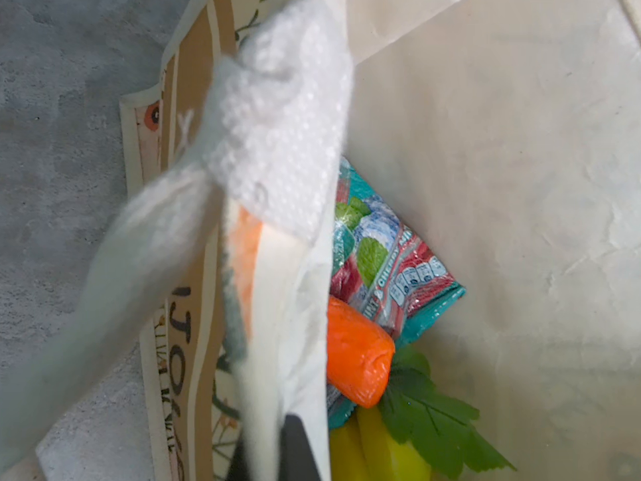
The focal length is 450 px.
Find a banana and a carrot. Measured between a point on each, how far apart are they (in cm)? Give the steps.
Banana: at (397, 468), depth ≈ 21.4 cm
Carrot: at (361, 345), depth ≈ 22.9 cm
Offset across the image ≈ 5.2 cm
Depth offset = 22.9 - 21.4 = 1.5 cm
Total distance = sqrt(offset across the image^2 + depth offset^2) = sqrt(5.2^2 + 1.5^2) = 5.4 cm
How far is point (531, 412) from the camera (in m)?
0.241
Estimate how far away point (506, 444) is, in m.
0.244
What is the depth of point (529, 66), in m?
0.196
